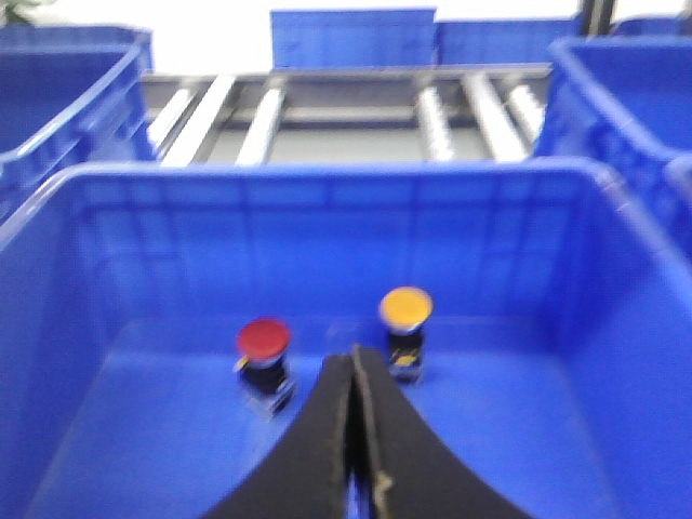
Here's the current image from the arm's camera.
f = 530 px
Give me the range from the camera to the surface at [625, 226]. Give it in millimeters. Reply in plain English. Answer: The surface at [625, 226] has a depth from the camera of 344 mm.
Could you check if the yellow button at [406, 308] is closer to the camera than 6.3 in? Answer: no
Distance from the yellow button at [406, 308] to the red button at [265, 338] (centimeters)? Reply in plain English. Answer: The vector from the red button at [265, 338] to the yellow button at [406, 308] has a length of 10.6 cm.
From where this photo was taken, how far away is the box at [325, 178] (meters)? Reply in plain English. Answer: The distance from the camera to the box at [325, 178] is 0.402 m.
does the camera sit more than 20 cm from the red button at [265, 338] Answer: yes
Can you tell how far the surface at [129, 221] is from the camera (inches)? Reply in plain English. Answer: The surface at [129, 221] sits 16.9 in from the camera.
